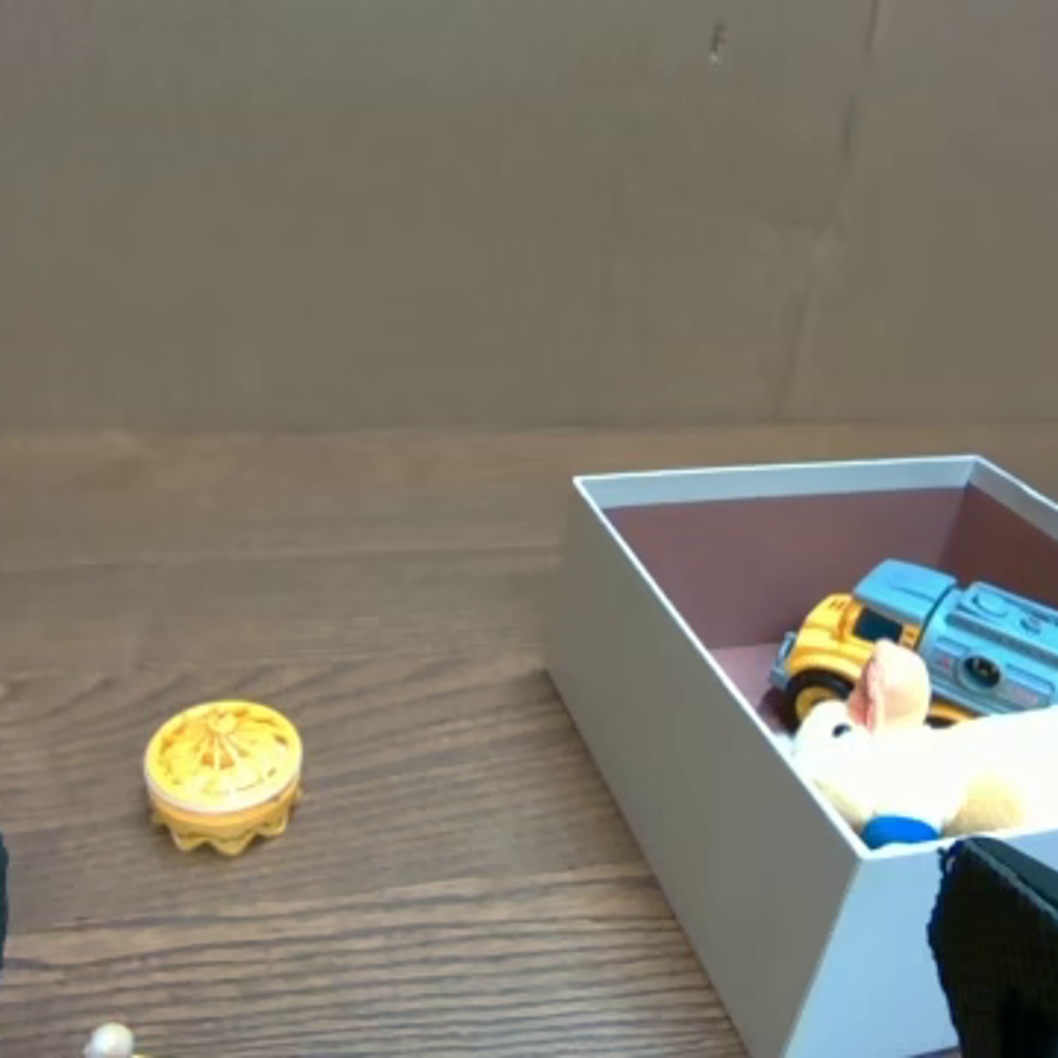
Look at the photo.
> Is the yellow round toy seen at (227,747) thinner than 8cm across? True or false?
true
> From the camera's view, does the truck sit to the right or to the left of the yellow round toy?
right
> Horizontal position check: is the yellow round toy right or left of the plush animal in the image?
left
